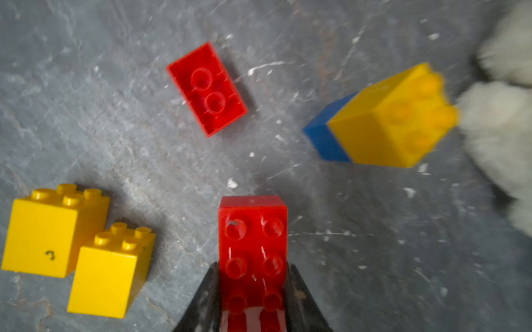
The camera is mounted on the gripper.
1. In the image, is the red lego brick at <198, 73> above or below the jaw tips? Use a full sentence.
The red lego brick at <198, 73> appears above the jaw tips in the image.
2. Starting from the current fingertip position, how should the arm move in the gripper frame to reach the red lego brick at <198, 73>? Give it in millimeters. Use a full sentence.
Seen from the gripper's frame, the fingertips reach the red lego brick at <198, 73> by moving 39 mm left, 84 mm up and 70 mm forward.
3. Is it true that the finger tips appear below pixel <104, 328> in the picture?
No.
